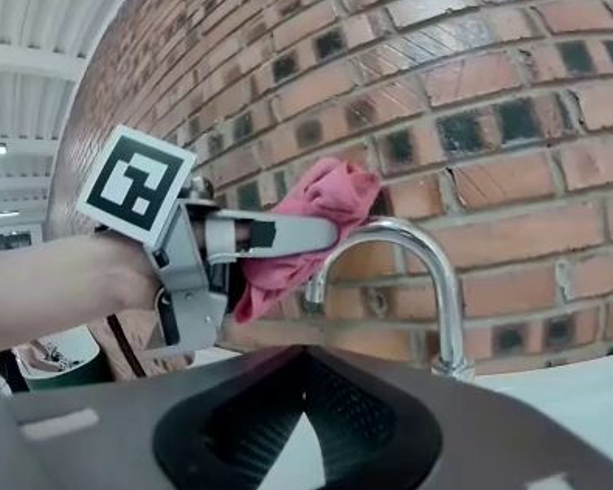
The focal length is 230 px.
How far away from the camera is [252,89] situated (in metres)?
0.34

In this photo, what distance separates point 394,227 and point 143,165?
19.1cm

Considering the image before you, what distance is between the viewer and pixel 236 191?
0.39 meters

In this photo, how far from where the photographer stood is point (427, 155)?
23.6cm

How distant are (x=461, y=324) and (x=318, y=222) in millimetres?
161

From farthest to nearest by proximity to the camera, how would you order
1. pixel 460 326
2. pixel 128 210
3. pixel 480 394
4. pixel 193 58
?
pixel 193 58 → pixel 460 326 → pixel 128 210 → pixel 480 394

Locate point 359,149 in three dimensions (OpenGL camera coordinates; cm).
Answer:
(6.6, 11.8, -27.4)

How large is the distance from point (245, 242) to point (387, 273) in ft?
0.62

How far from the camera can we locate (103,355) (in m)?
1.23

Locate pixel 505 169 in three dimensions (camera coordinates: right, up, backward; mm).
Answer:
(211, 77, -197)

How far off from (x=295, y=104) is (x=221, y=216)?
0.24 metres

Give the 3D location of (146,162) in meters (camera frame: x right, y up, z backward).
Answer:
(-0.099, 0.051, -0.123)

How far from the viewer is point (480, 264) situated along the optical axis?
0.739 feet

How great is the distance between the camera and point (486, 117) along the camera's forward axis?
0.641 feet

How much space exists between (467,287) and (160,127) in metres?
0.70

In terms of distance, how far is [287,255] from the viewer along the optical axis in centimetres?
17.4

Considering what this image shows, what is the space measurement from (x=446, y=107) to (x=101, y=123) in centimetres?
126.8

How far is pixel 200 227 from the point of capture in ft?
0.49

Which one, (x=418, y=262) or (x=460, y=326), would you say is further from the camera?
(x=418, y=262)

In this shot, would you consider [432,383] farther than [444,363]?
No

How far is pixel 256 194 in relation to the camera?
0.36 metres

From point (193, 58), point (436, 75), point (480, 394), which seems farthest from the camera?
point (193, 58)

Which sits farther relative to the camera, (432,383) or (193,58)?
(193,58)
